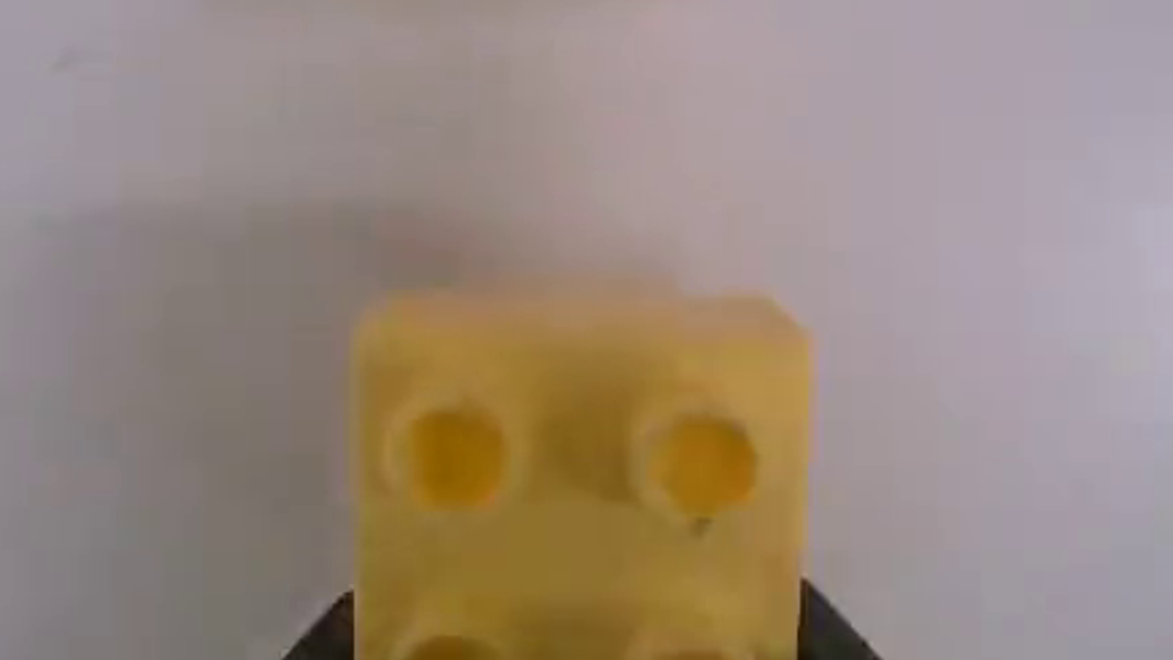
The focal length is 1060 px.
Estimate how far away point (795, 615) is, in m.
0.077
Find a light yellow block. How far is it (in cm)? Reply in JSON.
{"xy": [582, 469], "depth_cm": 7.4}
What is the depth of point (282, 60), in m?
0.105
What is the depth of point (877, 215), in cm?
11.5
